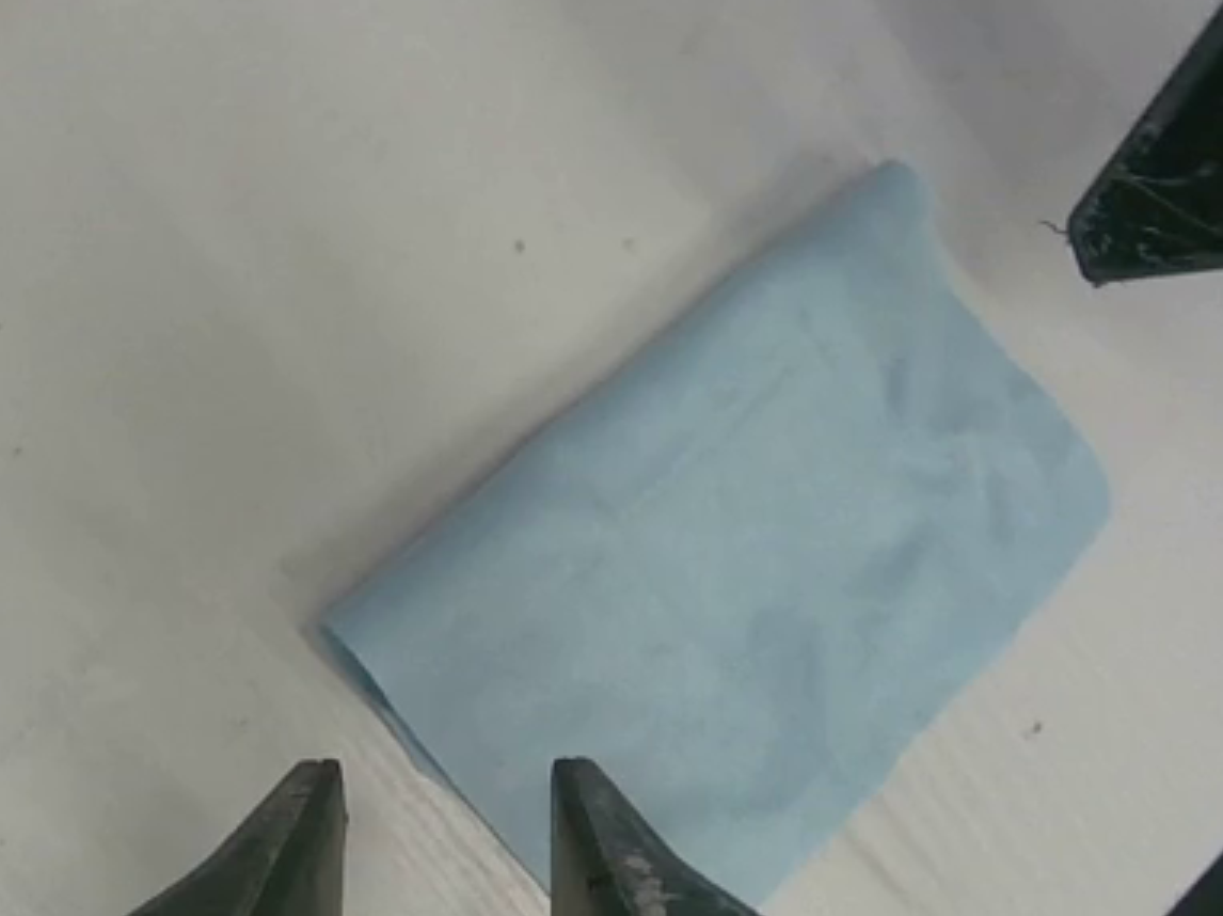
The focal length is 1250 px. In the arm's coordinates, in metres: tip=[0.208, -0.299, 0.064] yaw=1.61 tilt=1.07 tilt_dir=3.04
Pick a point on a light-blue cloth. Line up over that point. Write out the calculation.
Light-blue cloth: at (731, 581)
Spot straight below the gripper: (364, 801)
Error right in the image ≈ 0.065 m
Error up in the image ≈ 0.038 m
Image right, in the arm's axes = (cos(yaw), sin(yaw)) = (cos(1.61), sin(1.61)) = (-0.039, 0.999)
Image up, in the arm's axes = (-sin(yaw), cos(yaw)) = (-0.999, -0.039)
Move = error right × image right + error up × image up = 0.065 × (-0.039, 0.999) + 0.038 × (-0.999, -0.039) = (-0.040, 0.063) m
Goal = tip + move = (0.208, -0.299) + (-0.040, 0.063) = (0.168, -0.236) m
Distance to move = √((-0.040)² + 0.063²) = 0.075 m
Already lined up (within 0.02 m)? 0.075 ≥ 0.02, so no
